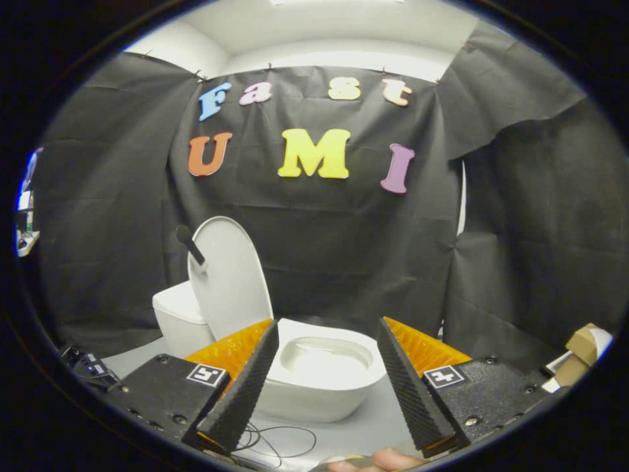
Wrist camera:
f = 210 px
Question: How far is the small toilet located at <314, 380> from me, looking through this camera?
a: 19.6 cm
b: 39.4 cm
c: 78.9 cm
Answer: b

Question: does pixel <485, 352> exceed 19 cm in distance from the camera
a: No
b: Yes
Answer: b

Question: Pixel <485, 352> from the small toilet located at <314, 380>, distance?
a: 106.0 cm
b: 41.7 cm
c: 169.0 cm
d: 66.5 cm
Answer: d

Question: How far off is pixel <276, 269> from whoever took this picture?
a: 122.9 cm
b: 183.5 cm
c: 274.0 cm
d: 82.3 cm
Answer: a

